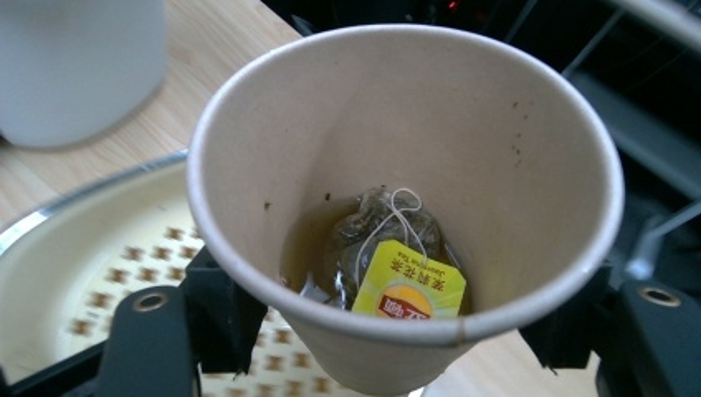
The estimated depth of the surface at (x=653, y=35) from the camera is 153.1 cm.
The 3D distance between the surface at (x=106, y=126) and the surface at (x=571, y=28) comes to 208.6 cm.
Of the surface at (x=126, y=272) and the surface at (x=27, y=199), the camera is closer to the surface at (x=126, y=272).
From the viewpoint of this photo, the surface at (x=106, y=126) is 31.1 cm away.
